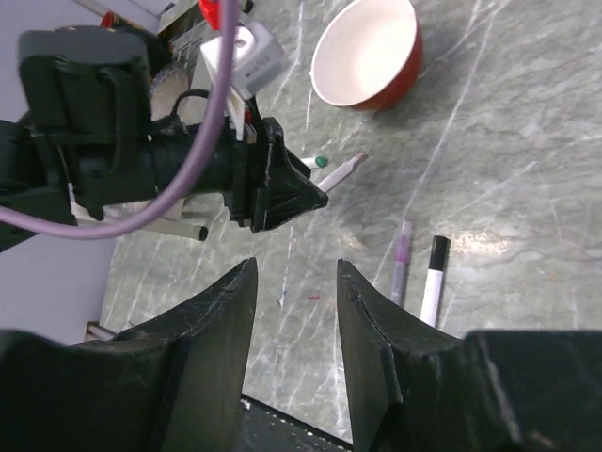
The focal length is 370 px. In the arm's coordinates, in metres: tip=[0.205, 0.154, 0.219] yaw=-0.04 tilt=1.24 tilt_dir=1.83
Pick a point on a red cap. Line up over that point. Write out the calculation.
Red cap: pixel (210, 16)
Spot straight below the gripper: (471, 295)
Gap right in the picture ≈ -0.081 m
Gap up in the picture ≈ 0.175 m
Picture right, in the arm's axes = (cos(yaw), sin(yaw)) = (cos(-0.04), sin(-0.04)) = (0.999, -0.040)
Picture up, in the arm's axes = (-sin(yaw), cos(yaw)) = (0.040, 0.999)
Move = gap right × picture right + gap up × picture up = -0.081 × (0.999, -0.040) + 0.175 × (0.040, 0.999) = (-0.074, 0.178) m
New position = tip + move = (0.205, 0.154) + (-0.074, 0.178) = (0.131, 0.332) m
Distance to move = √((-0.074)² + 0.178²) = 0.193 m
Lined up before the move (within 0.02 m)? 0.193 ≥ 0.02, so no
